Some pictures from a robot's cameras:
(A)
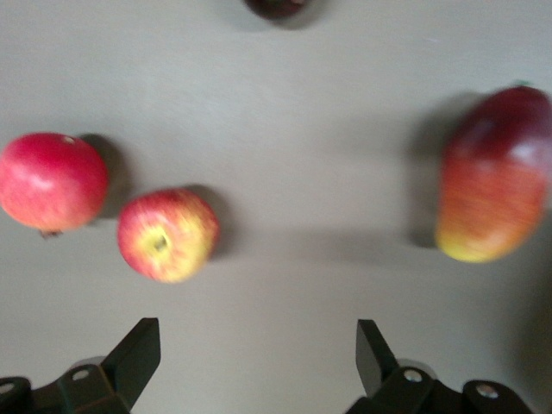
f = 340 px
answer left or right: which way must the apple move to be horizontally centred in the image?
Right
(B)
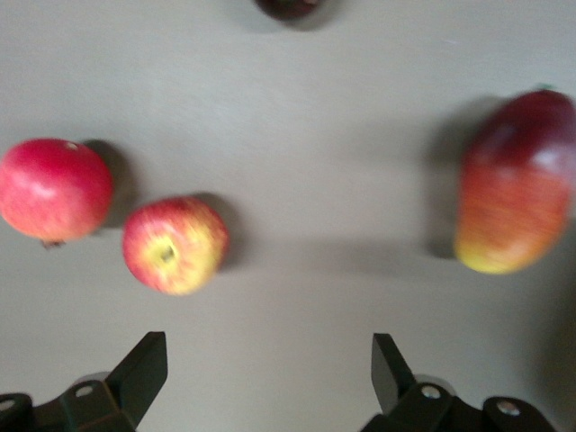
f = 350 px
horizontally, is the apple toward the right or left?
Left
